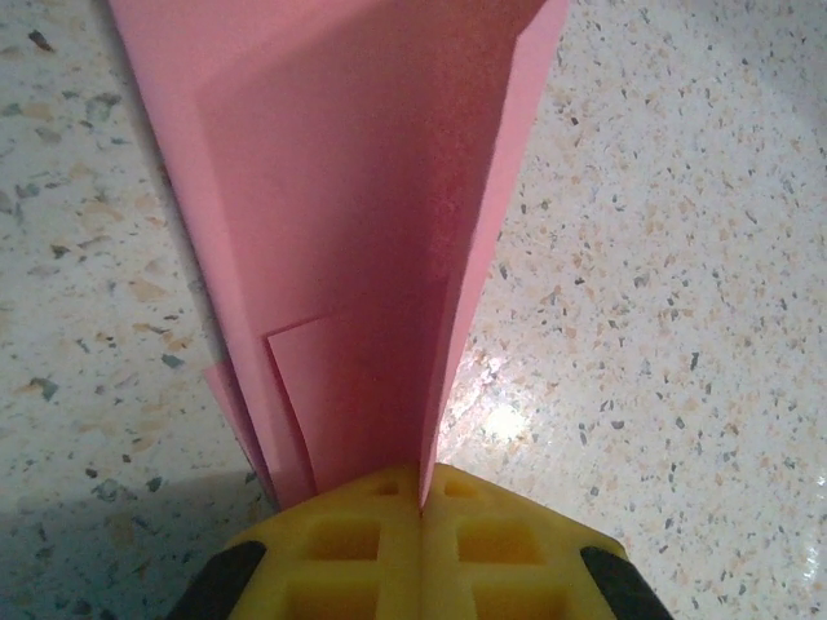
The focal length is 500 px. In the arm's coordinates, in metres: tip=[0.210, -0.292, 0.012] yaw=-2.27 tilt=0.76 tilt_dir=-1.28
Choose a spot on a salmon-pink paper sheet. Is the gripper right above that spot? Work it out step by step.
Salmon-pink paper sheet: at (343, 138)
Spot straight below the gripper: (411, 490)
Error right in the image ≈ -0.017 m
Error up in the image ≈ 0.064 m
Image right, in the arm's axes = (cos(yaw), sin(yaw)) = (cos(-2.27), sin(-2.27)) = (-0.644, -0.765)
Image up, in the arm's axes = (-sin(yaw), cos(yaw)) = (0.765, -0.644)
Move = error right * image right + error up * image up = -0.017 * (-0.644, -0.765) + 0.064 * (0.765, -0.644) = (0.060, -0.028) m
New position = tip + move = (0.210, -0.292) + (0.060, -0.028) = (0.270, -0.320) m
Distance to move = sqrt(0.060^2 + (-0.028)^2) = 0.066 m
Lined up (within 0.02 m)? 0.066 >= 0.02, so no
